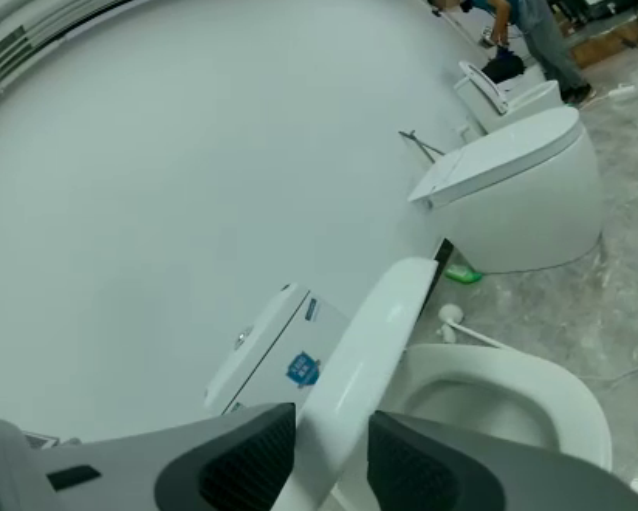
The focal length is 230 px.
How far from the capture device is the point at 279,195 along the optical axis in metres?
0.97

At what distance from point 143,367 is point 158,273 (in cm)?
32.8

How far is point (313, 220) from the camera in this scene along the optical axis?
39.21 inches

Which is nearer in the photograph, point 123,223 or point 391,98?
point 123,223

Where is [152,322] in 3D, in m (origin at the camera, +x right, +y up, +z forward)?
(-0.571, -0.209, 0.690)

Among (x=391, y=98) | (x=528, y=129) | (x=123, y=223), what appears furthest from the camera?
(x=391, y=98)

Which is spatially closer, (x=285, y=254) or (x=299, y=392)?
(x=299, y=392)

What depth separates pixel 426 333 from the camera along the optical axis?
37.77 inches

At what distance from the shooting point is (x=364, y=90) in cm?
132.5

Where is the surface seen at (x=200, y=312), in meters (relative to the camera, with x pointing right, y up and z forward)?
(-0.416, -0.186, 0.759)

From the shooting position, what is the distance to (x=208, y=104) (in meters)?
0.94

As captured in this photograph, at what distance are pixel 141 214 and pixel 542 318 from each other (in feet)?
4.71

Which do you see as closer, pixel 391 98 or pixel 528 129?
pixel 528 129

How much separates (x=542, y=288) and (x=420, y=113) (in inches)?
55.79

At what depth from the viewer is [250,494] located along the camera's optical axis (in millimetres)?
54

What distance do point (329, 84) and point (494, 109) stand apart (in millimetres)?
1023

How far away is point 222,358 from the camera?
0.75 meters

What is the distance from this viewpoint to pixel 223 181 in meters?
0.89

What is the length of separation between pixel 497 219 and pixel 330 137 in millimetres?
844

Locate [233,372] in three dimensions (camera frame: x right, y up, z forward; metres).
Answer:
(-0.168, -0.217, 0.399)

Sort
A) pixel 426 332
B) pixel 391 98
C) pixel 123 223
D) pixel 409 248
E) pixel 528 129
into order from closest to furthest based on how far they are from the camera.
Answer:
pixel 528 129 < pixel 123 223 < pixel 426 332 < pixel 409 248 < pixel 391 98

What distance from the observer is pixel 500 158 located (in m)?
0.59

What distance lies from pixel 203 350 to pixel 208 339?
4.2cm
